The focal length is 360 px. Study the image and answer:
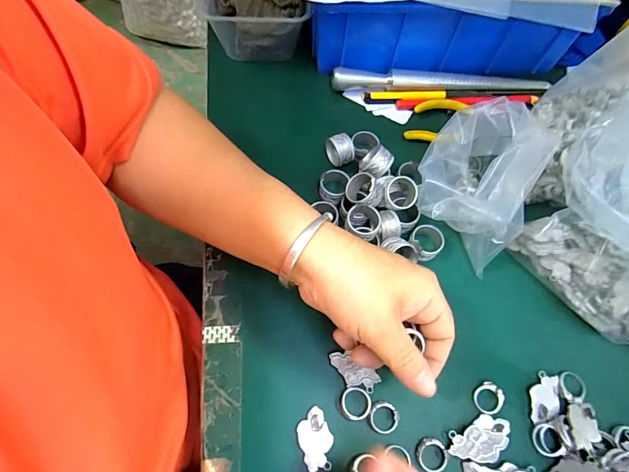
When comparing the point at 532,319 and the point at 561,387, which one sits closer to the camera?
the point at 561,387

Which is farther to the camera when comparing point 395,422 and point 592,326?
point 592,326

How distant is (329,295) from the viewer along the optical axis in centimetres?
20.4

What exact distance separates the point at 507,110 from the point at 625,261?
15.3 cm

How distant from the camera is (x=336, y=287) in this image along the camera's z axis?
20.1 cm

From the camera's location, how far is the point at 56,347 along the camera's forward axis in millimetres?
156

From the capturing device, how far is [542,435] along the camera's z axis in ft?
0.828

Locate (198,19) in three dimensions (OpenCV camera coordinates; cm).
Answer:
(-47.0, -87.7, 148.1)

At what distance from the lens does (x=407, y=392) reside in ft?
0.861

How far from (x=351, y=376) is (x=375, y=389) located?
0.020 meters

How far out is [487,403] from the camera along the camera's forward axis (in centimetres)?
26.0

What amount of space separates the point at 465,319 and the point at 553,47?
0.982 feet

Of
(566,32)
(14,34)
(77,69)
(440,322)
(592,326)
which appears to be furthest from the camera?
(566,32)

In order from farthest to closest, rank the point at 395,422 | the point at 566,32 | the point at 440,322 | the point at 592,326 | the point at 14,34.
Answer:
1. the point at 566,32
2. the point at 592,326
3. the point at 395,422
4. the point at 440,322
5. the point at 14,34

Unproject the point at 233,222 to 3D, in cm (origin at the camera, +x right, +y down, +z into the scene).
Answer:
(-5.3, -0.9, 23.8)

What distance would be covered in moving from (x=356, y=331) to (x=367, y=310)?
0.015 m

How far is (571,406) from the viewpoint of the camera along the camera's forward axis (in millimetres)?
259

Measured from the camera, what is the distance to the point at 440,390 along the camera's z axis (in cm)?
26.5

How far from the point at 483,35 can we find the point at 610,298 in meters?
0.264

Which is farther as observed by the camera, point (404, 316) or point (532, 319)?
point (532, 319)

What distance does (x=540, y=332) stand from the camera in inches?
11.41

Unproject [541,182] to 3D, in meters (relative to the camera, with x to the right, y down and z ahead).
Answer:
(0.196, -0.046, 0.309)

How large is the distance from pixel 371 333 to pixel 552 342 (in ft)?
0.604
